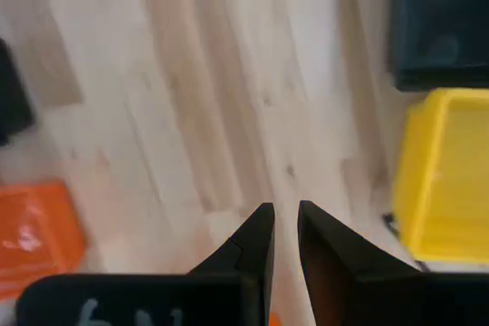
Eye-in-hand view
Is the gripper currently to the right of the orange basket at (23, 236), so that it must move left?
Yes.

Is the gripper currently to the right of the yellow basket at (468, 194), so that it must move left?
No.

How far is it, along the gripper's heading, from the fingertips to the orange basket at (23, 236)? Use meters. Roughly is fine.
0.18 meters.

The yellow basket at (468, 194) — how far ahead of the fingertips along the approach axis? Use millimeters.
127 millimeters.

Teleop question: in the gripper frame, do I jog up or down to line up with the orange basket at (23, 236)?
Down.

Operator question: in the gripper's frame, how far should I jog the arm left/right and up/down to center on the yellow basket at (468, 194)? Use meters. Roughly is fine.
0.17 meters right, 0.06 meters down.

